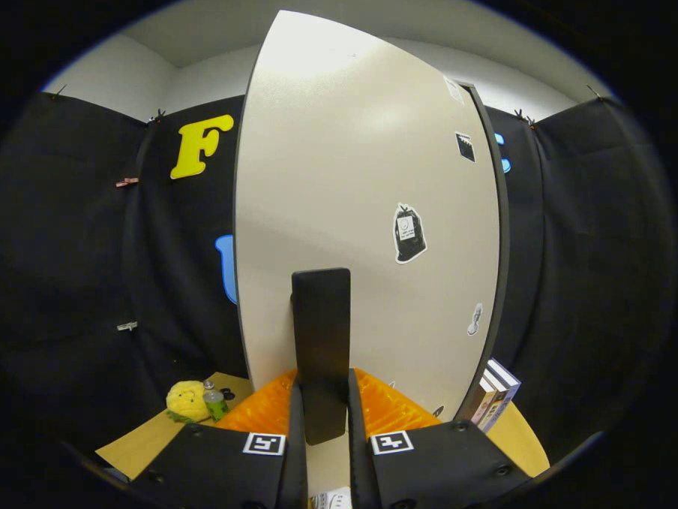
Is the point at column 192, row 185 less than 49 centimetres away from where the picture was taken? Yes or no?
no
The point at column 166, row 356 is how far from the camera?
75 centimetres
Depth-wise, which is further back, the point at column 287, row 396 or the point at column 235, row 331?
the point at column 235, row 331
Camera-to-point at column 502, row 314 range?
81 centimetres
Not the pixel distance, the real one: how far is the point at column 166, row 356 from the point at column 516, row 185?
164 centimetres
